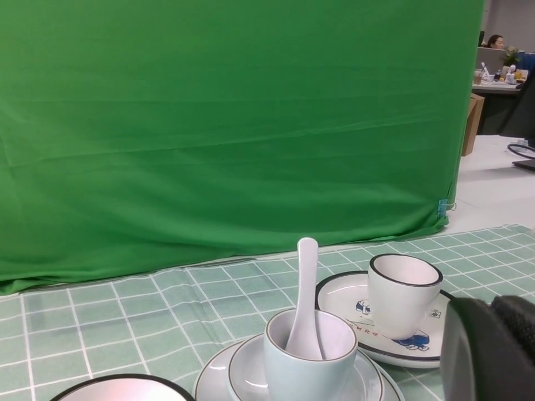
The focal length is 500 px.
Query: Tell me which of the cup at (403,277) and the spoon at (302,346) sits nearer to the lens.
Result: That's the spoon.
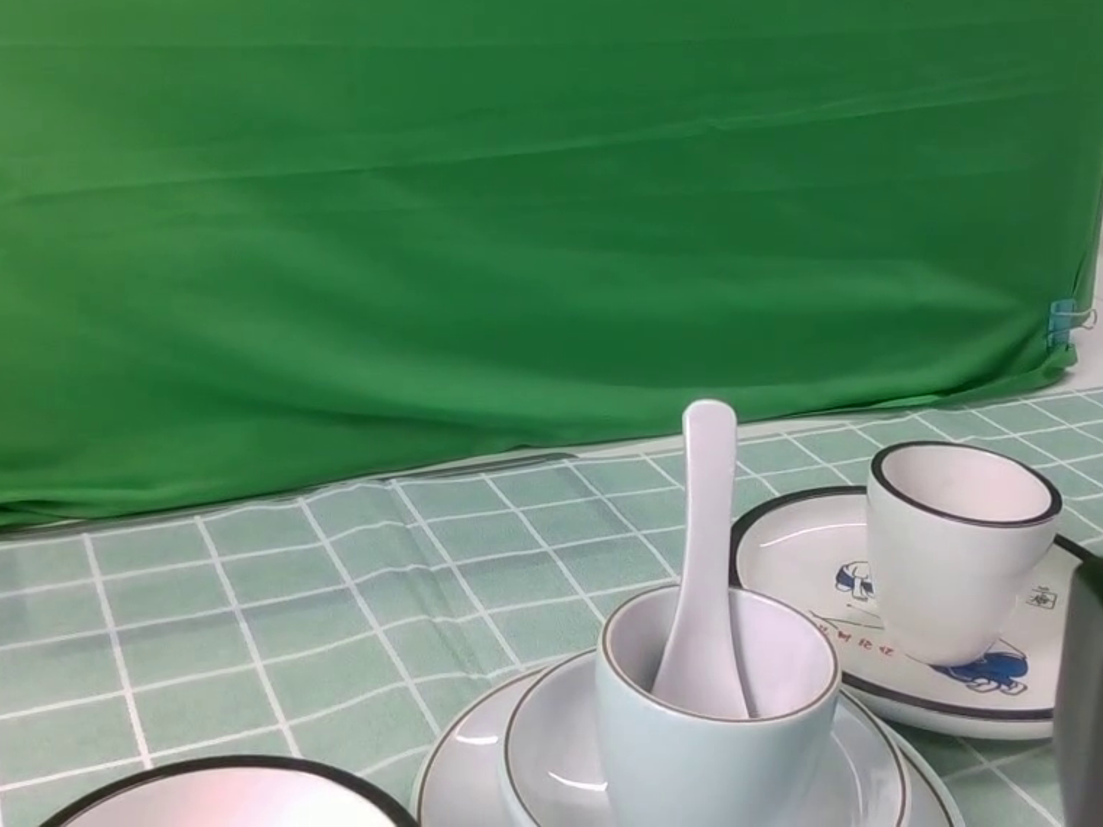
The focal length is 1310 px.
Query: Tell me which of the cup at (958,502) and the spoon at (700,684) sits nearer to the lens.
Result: That's the spoon.
